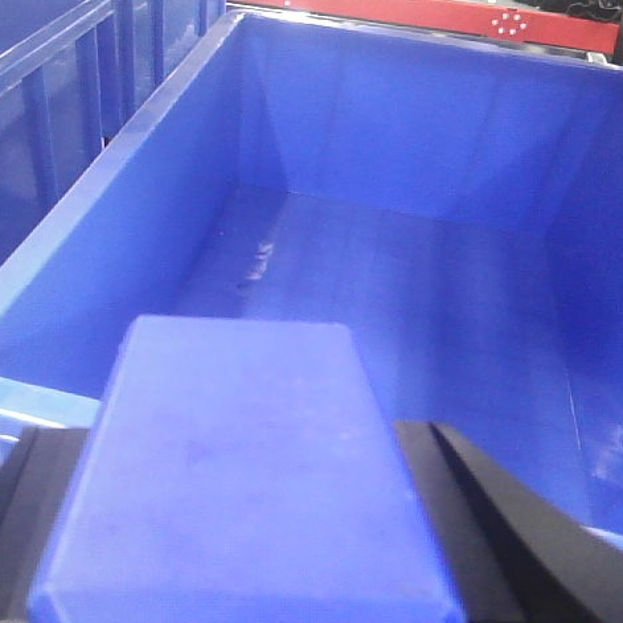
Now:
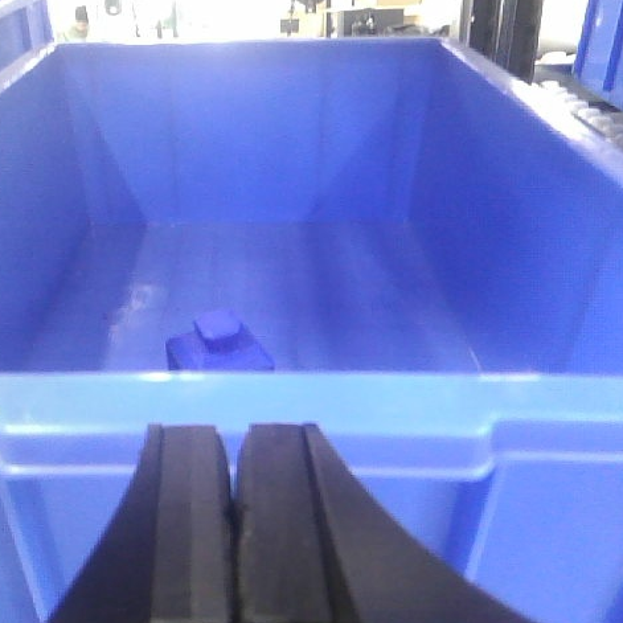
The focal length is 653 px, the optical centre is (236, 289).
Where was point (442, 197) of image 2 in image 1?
[584, 237]
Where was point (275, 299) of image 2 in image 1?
[396, 301]
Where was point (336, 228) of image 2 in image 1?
[469, 232]
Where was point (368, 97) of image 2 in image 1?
[535, 115]
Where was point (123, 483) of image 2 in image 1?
hidden
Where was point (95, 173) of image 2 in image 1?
[252, 138]
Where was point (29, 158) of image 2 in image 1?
[203, 134]
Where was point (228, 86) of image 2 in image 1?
[396, 80]
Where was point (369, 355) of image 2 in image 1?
[473, 380]
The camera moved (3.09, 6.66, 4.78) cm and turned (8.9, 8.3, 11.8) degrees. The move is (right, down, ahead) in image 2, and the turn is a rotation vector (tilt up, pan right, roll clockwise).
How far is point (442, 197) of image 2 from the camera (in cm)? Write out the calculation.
In image 1: (584, 237)
Lens distortion: small
Corrected for the turn = (584, 237) rotated by (-8.9, -8.3, -11.8) degrees = (462, 282)
Parallax in y = 282 - 197 = 85 px
Pixels from centre = 282 - 289 = -7 px
Depth = (focal length · move down - pixels from centre · move ahead) / parallax = (653 · 6.66 - (-7) · 4.78) / 85 = (4348.98 - (-33.46)) / 85 = 4382.44 / 85 = 51.6 cm
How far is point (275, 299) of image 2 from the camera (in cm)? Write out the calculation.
In image 1: (396, 301)
Lens distortion: small
Corrected for the turn = (396, 301) rotated by (-8.9, -8.3, -11.8) degrees = (310, 378)
Parallax in y = 378 - 299 = 79 px
Pixels from centre = 378 - 289 = 89 px
Depth = (focal length · move down - pixels from centre · move ahead) / parallax = (653 · 6.66 - 89 · 4.78) / 79 = (4348.98 - 425.42) / 79 = 3923.56 / 79 = 49.7 cm
